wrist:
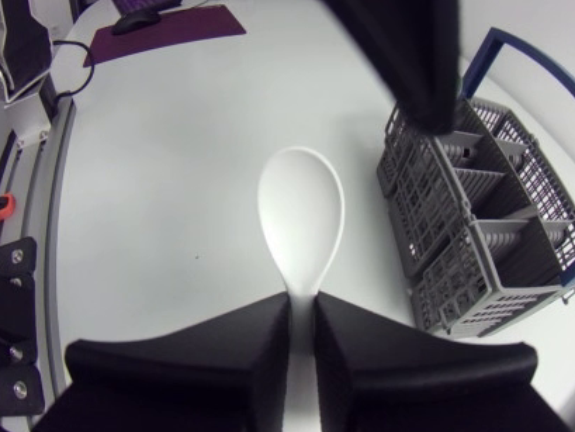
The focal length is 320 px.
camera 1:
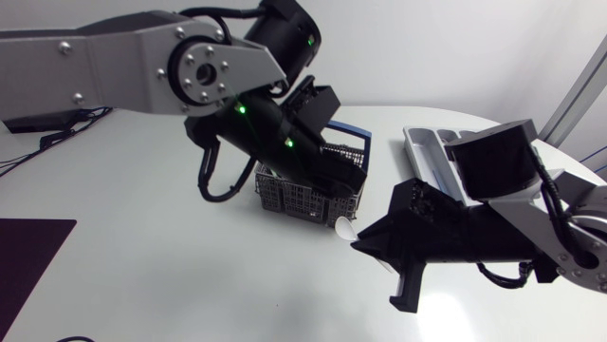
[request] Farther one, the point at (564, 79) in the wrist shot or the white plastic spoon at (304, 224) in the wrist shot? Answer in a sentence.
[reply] I think the point at (564, 79) in the wrist shot.
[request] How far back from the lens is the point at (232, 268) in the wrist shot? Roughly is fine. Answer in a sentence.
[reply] The point at (232, 268) in the wrist shot sits about 28 cm away.
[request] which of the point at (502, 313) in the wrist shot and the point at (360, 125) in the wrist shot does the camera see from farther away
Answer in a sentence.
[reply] The farther one is the point at (360, 125) in the wrist shot.
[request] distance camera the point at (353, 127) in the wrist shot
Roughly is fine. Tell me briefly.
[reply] Around 42 cm.
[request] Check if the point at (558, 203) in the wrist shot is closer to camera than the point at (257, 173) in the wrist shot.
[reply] Yes.
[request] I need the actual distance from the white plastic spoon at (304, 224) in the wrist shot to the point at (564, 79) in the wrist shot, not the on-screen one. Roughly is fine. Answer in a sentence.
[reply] The distance is about 22 cm.
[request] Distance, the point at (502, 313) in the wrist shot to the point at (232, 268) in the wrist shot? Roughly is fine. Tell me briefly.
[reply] About 23 cm.
